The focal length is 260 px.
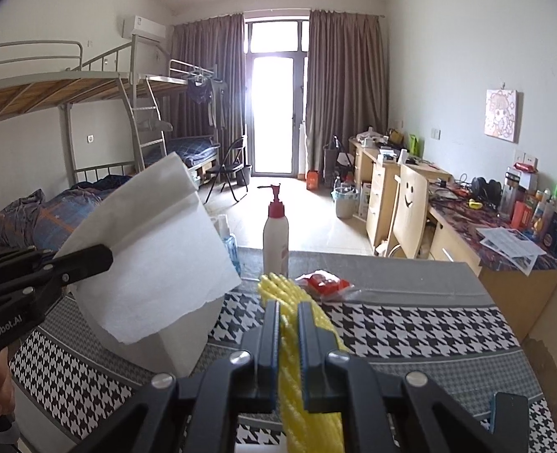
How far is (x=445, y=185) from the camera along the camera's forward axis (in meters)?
1.145

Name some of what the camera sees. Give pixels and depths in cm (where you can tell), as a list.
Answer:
- houndstooth tablecloth [412,325]: 35.6 cm
- yellow foam net sleeve [314,436]

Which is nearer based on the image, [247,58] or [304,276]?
[304,276]

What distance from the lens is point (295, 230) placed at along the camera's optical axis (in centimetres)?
234.7

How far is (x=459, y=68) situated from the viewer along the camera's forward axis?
123.3cm

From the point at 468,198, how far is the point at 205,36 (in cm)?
399.3

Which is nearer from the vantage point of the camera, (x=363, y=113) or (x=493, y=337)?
(x=493, y=337)

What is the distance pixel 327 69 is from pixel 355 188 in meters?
1.882

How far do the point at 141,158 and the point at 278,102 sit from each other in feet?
8.279

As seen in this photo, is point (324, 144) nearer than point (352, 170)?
No

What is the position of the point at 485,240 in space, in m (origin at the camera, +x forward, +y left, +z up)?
(0.628, -0.670, -0.032)

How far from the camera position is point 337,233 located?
2.288 m

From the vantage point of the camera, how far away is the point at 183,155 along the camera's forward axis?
2.999 m

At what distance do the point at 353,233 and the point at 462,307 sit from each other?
1938mm

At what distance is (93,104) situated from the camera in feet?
6.748

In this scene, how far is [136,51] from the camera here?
57.07 inches

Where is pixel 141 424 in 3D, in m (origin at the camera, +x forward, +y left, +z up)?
(0.045, 0.037, -0.051)

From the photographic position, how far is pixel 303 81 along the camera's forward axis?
3.336 metres
